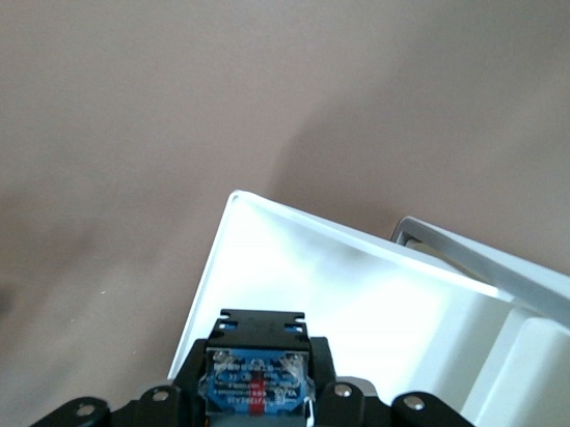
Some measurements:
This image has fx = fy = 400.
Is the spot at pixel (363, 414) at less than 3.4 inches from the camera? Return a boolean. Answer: False
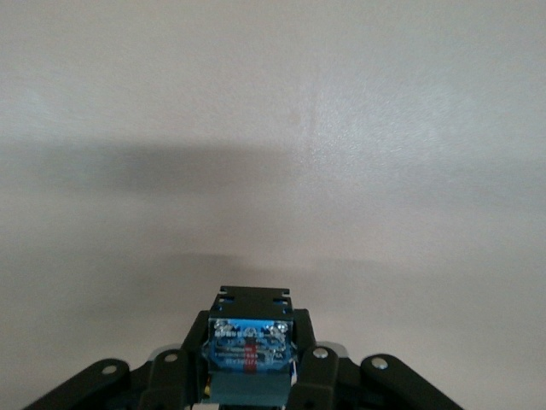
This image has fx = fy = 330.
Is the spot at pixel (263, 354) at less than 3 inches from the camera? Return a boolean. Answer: False
